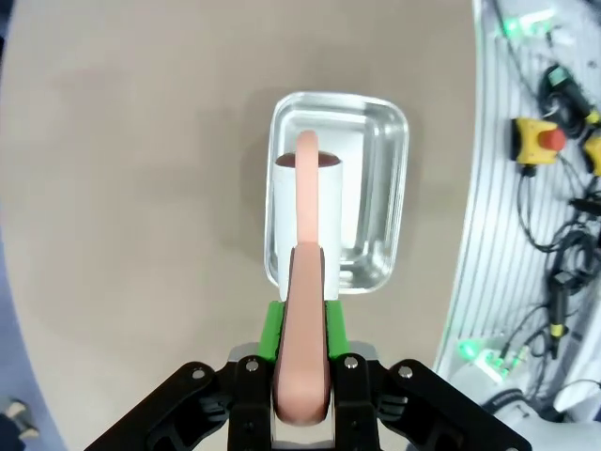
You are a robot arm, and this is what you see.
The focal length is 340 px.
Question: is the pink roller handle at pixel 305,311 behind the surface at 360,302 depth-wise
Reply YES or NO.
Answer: NO

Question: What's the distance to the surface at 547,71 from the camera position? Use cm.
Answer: 49.1 centimetres

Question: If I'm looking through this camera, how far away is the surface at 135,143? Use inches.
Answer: 12.8 inches

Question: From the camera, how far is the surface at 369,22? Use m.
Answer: 0.323 metres

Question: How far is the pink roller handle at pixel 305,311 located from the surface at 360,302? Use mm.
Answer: 282 millimetres

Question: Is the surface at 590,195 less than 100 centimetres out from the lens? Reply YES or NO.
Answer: YES

